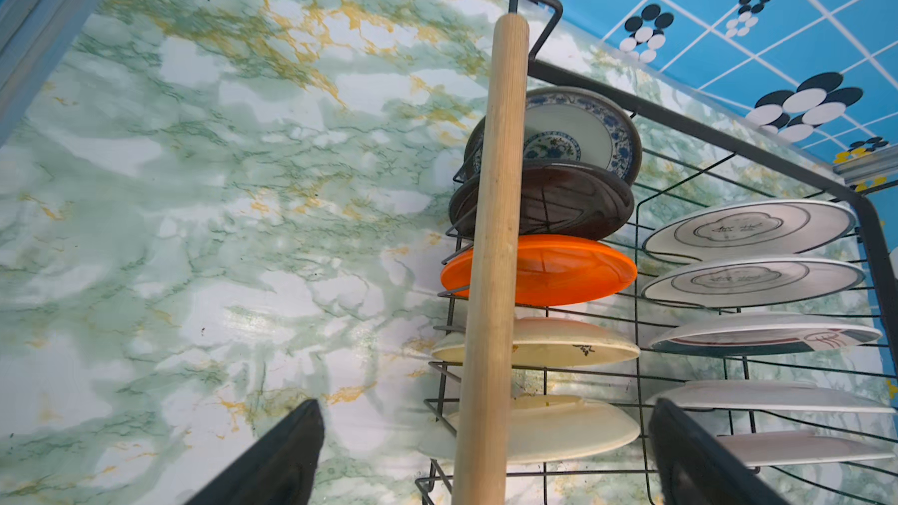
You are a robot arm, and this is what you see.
I need the white plate at column 774, row 225 lined up with the gripper without moving the gripper. Should I move it left or right, as it appears in the image?
left
In this wrist-camera shot, is the blue-patterned plate at column 578, row 127 to the right or the left of the white plate at column 774, row 225?
left
In this photo, which way must the blue-patterned plate at column 578, row 127 travel vertically to reach the white plate at column 774, row 225: up or down?
down
